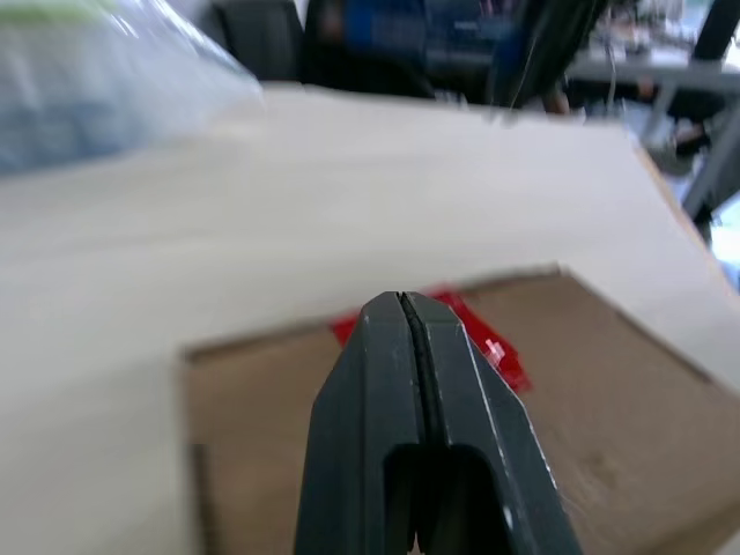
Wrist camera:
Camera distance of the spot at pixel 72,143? It's about 15.4 in away.
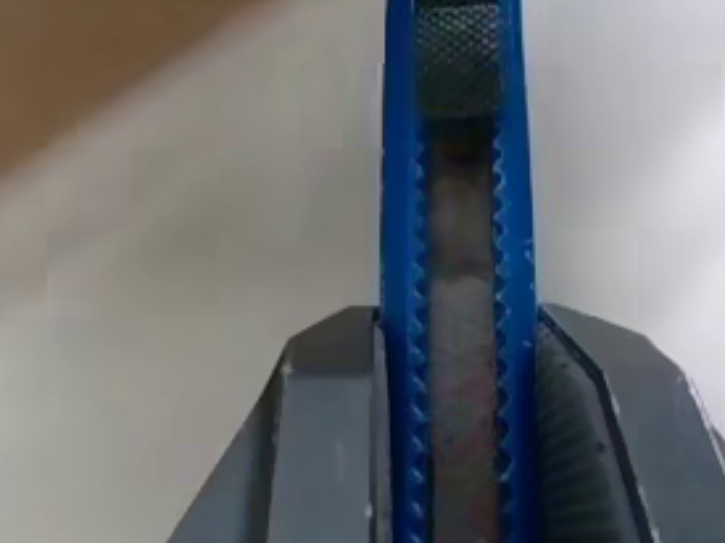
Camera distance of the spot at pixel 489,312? It's about 3.5 in away.
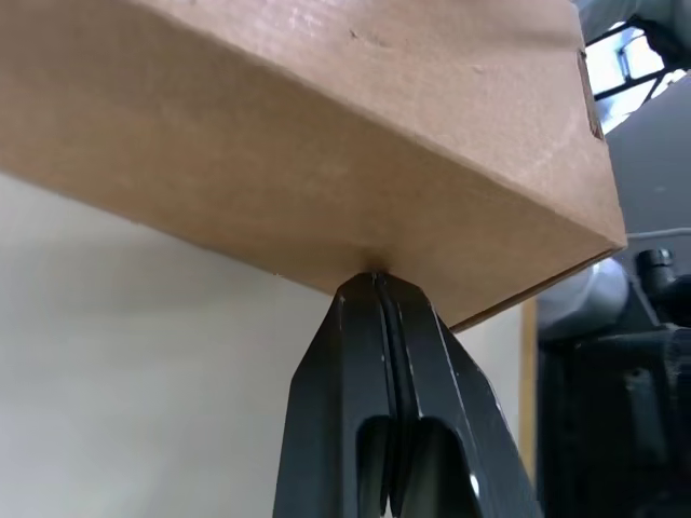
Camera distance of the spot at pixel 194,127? It's about 2.5 in away.
